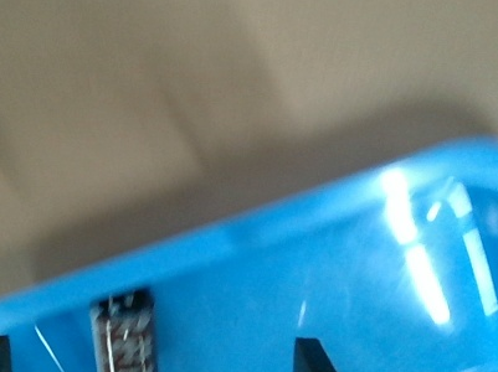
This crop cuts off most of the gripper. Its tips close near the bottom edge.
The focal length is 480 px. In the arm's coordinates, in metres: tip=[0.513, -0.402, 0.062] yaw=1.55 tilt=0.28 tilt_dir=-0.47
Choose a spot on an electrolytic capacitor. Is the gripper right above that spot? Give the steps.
Electrolytic capacitor: at (122, 319)
Spot straight below the gripper: (177, 269)
Gap right in the image: about -0.023 m
Gap up in the image: about -0.015 m
Image right, in the arm's axes = (cos(yaw), sin(yaw)) = (cos(1.55), sin(1.55)) = (0.021, 1.000)
Image up, in the arm's axes = (-sin(yaw), cos(yaw)) = (-1.000, 0.021)
Move = gap right * image right + gap up * image up = -0.023 * (0.021, 1.000) + (-0.015) * (-1.000, 0.021) = (0.015, -0.023) m
Target = tip + move = (0.513, -0.402) + (0.015, -0.023) = (0.528, -0.425) m
Distance to move = sqrt(0.015^2 + (-0.023)^2) = 0.027 m
Lined up (within 0.02 m)? 0.027 >= 0.02, so no
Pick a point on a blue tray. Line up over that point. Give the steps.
Blue tray: at (429, 267)
Spot straight below the gripper: (177, 269)
Gap right in the image: about 0.111 m
Gap up in the image: about 0.006 m
Image right, in the arm's axes = (cos(yaw), sin(yaw)) = (cos(1.55), sin(1.55)) = (0.021, 1.000)
Image up, in the arm's axes = (-sin(yaw), cos(yaw)) = (-1.000, 0.021)
Move = gap right * image right + gap up * image up = 0.111 * (0.021, 1.000) + 0.006 * (-1.000, 0.021) = (-0.004, 0.111) m
Target = tip + move = (0.513, -0.402) + (-0.004, 0.111) = (0.509, -0.291) m
Distance to move = sqrt((-0.004)^2 + 0.111^2) = 0.111 m
Already lined up (within 0.02 m)? 0.111 >= 0.02, so no
